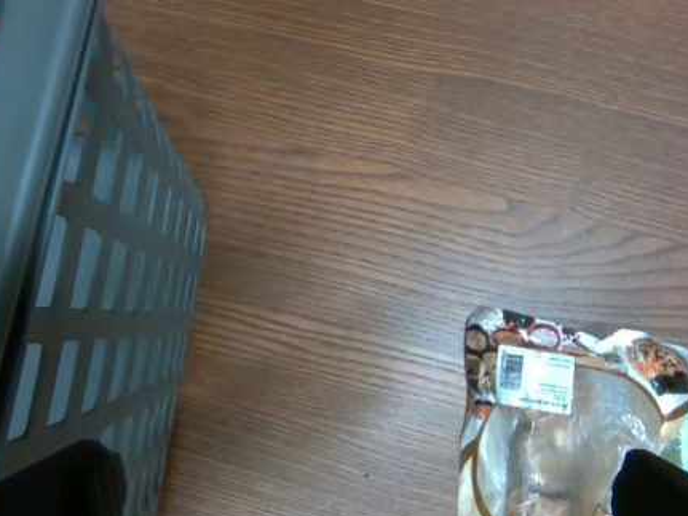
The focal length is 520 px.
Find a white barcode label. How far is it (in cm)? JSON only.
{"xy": [533, 373], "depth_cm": 34.0}
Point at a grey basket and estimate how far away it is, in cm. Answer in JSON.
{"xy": [31, 213], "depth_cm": 10.5}
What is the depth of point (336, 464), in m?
0.367
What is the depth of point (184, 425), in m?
0.369
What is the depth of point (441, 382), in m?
0.373
